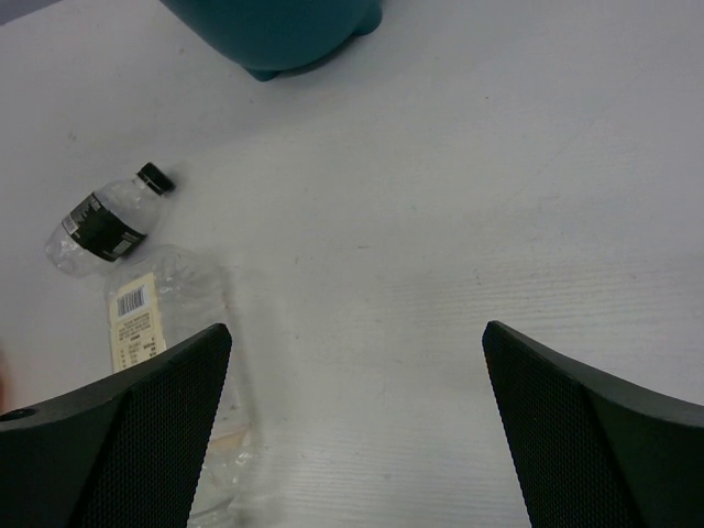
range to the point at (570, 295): 0.298 m
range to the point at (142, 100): 0.506 m
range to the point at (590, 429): 0.082 m
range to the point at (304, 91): 0.421 m
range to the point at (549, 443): 0.099 m
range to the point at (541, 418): 0.103 m
